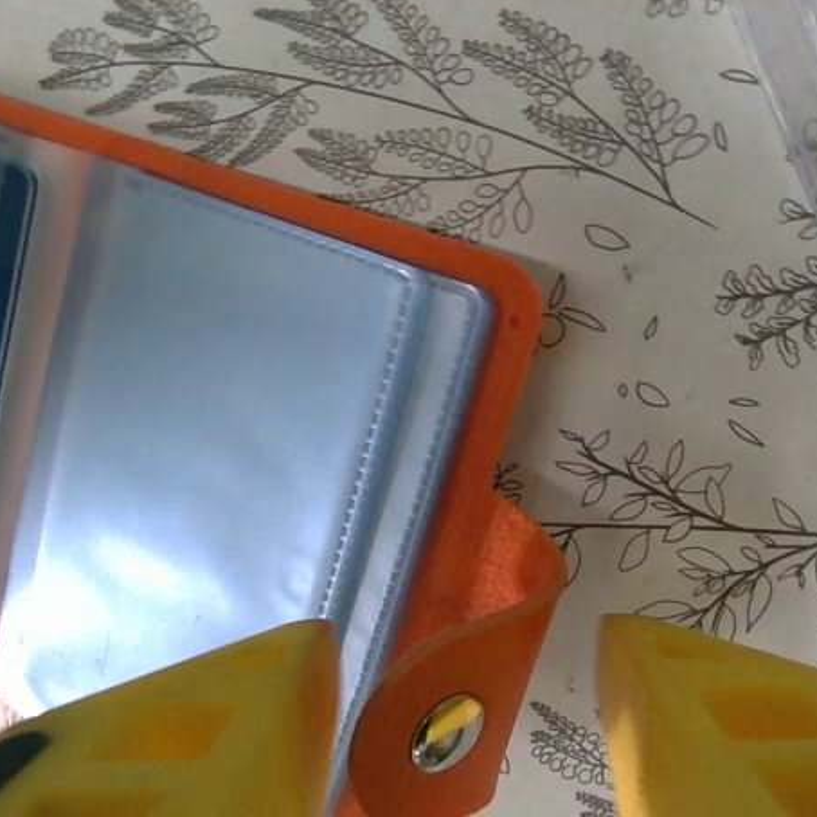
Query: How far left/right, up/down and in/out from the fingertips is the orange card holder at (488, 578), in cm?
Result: 0.3 right / 0.2 up / 1.2 forward
